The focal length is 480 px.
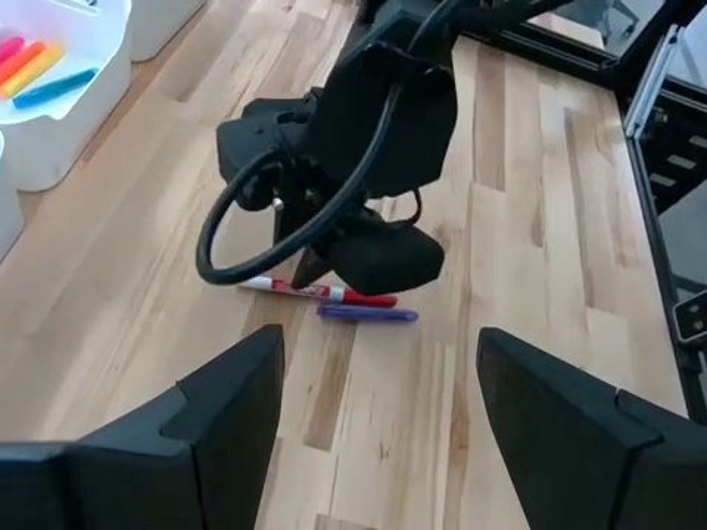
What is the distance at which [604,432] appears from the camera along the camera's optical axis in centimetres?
6.5

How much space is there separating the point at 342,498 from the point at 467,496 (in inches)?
3.67

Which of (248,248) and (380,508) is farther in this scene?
(248,248)

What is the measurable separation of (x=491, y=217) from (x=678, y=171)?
19.93 inches

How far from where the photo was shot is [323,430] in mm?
343

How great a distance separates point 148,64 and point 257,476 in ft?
1.73

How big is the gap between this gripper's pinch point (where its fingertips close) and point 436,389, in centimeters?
29.1

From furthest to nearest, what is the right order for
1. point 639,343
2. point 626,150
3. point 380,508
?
point 626,150 > point 639,343 > point 380,508

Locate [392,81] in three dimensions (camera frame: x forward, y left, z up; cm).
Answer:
(20.2, -1.6, 7.8)

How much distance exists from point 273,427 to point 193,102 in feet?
1.53

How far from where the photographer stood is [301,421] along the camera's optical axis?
1.122 feet

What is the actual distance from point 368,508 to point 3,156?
1.120ft

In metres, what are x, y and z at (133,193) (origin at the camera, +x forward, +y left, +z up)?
(0.411, 0.192, 0.062)

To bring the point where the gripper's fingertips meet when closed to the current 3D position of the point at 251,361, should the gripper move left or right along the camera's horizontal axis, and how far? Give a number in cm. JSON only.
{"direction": "left", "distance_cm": 2.6}

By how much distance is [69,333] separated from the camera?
1.094 feet

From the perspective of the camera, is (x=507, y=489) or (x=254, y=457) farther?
(x=507, y=489)

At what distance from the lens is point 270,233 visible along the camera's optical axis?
1.394 feet

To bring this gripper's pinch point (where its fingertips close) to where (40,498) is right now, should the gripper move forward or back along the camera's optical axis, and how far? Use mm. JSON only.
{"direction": "back", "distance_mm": 75}

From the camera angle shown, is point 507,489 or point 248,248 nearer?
point 507,489

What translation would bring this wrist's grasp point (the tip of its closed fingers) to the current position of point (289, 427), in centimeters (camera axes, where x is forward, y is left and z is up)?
(22.8, 5.4, -9.6)

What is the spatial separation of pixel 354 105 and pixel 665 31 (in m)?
0.66

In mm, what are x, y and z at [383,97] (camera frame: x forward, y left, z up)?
(205, -13, 72)

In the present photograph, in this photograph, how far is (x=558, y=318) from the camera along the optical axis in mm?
456

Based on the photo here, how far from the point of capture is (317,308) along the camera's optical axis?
1.300ft

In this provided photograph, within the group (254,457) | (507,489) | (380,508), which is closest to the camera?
(254,457)

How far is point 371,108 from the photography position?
207 millimetres

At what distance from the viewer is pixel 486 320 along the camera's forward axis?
0.43 meters
